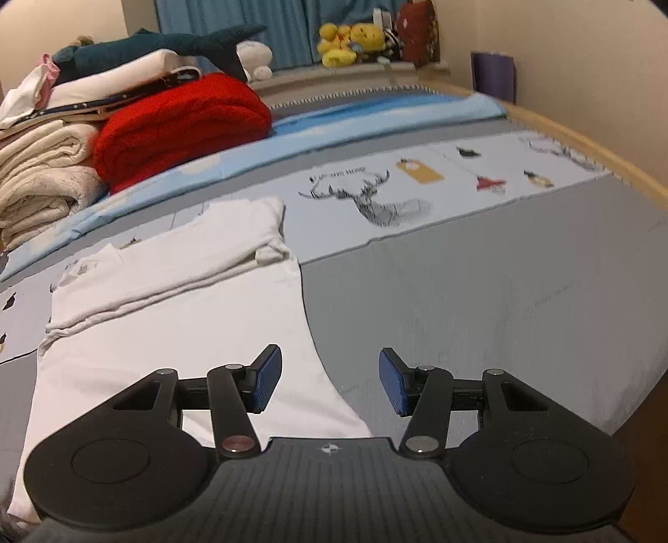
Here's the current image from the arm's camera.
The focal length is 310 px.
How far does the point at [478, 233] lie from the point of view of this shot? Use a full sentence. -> The camera is separated from the point at [478, 233] by 415mm.
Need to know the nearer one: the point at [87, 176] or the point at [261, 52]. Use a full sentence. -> Weighing the point at [87, 176] against the point at [261, 52] for camera distance, the nearer is the point at [87, 176].
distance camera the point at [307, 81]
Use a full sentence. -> The point at [307, 81] is at a depth of 1207mm.
